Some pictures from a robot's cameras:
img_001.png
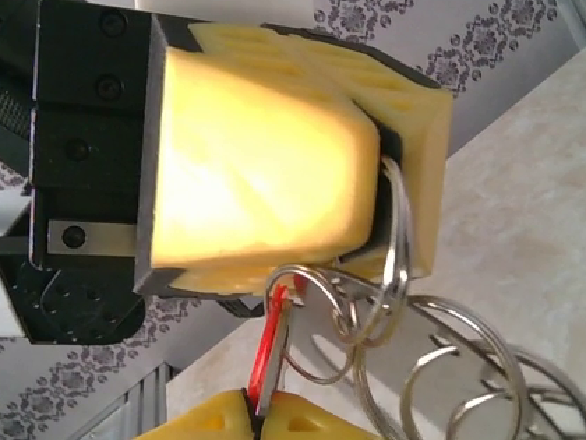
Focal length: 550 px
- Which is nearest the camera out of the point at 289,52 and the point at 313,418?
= point at 313,418
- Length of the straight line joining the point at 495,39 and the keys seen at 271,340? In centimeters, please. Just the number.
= 71.7
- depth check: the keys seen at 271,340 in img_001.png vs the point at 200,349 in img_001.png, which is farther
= point at 200,349 in img_001.png
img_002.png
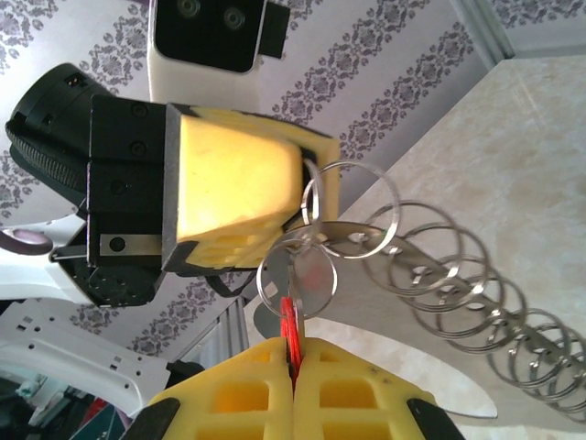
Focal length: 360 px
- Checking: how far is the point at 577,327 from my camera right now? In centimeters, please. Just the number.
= 31.1
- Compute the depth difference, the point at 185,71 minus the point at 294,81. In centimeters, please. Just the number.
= -50.9
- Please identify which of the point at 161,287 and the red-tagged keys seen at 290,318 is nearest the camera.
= red-tagged keys seen at 290,318
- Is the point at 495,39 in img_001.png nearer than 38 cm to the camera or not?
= no
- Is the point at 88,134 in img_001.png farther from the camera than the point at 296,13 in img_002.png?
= no
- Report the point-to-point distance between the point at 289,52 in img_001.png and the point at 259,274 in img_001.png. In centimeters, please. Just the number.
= 4.3
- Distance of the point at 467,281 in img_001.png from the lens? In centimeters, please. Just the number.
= 52.4
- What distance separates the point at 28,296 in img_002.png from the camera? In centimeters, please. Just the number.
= 29.5
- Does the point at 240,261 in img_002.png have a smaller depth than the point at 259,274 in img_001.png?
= no
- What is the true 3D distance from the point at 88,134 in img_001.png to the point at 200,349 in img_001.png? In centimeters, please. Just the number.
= 68.3
